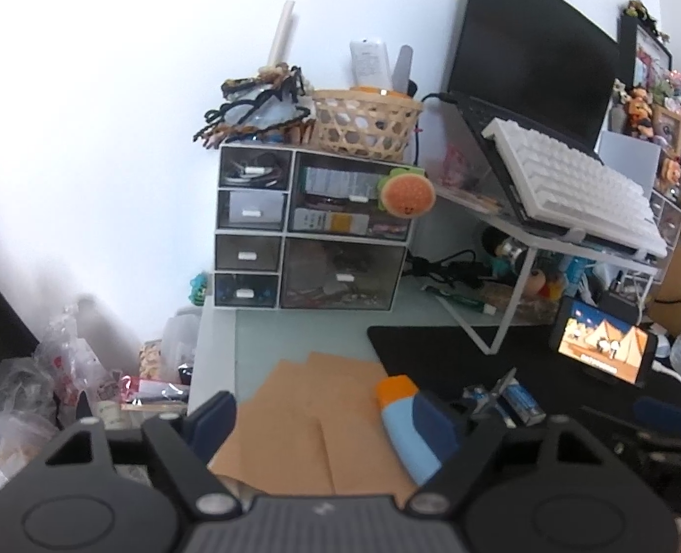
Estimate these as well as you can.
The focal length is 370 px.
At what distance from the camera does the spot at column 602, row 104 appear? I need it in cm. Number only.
47.0
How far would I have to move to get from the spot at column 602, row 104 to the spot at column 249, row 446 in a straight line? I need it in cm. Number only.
73.1
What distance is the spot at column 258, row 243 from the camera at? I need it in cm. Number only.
36.8
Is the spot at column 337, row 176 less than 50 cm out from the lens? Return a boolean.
true
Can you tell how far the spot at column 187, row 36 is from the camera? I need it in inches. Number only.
14.6
